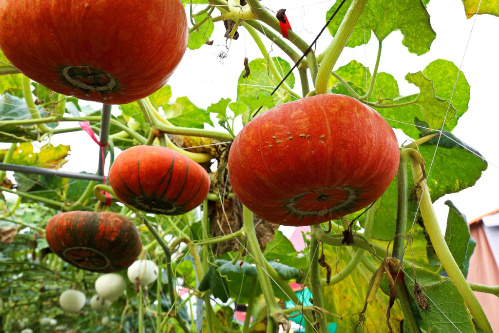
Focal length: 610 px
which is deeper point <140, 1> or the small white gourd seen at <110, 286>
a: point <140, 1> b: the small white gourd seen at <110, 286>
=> b
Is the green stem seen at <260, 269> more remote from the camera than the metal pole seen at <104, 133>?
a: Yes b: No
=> b
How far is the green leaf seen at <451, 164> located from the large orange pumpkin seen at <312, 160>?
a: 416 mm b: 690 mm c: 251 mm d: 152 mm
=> a
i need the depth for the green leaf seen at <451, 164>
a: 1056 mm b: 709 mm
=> a
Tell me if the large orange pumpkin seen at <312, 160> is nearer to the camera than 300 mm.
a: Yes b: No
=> b
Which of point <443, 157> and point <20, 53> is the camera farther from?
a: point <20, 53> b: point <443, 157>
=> b
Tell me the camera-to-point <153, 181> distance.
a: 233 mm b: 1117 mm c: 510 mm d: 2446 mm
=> b
